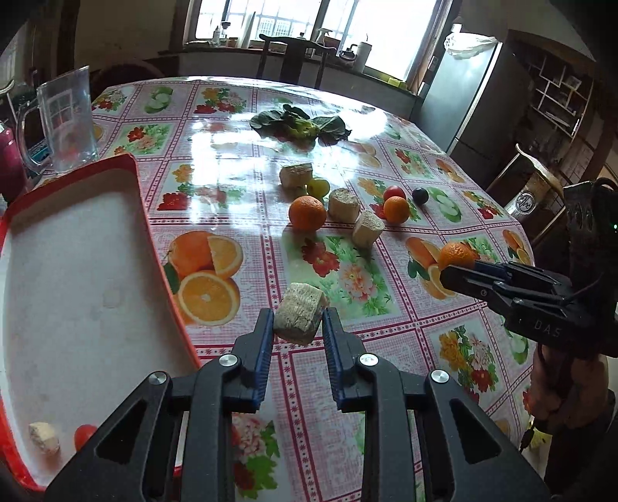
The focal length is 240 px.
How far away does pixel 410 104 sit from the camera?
1434 millimetres

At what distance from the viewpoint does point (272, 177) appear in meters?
0.282

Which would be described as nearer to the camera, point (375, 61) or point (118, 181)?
point (118, 181)

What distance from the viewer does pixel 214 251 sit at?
195 mm

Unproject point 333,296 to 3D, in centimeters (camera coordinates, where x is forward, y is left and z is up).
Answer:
(19.3, -3.0, -3.6)

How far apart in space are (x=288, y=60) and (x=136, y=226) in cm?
144.5

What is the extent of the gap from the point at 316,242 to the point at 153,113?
14.69 inches

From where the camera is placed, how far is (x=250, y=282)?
185 mm

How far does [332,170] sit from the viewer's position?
33.0 centimetres

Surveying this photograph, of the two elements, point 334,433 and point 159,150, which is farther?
point 159,150

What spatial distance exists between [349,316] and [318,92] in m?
0.530

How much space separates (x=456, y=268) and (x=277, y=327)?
0.443 ft

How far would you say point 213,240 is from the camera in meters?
0.202

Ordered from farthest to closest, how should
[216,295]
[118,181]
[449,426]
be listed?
[118,181] → [216,295] → [449,426]

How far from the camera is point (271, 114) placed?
0.379m

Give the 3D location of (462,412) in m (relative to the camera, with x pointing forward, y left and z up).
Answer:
(0.048, -0.052, -0.050)

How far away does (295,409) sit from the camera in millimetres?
131

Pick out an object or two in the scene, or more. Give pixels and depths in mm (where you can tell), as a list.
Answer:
- pale beige chunk (299, 317): 112 mm
- clear plastic jug (70, 120)
- small red fruit (84, 435)
- fridge (467, 100): 961 mm
- red-rimmed white tray (70, 270)
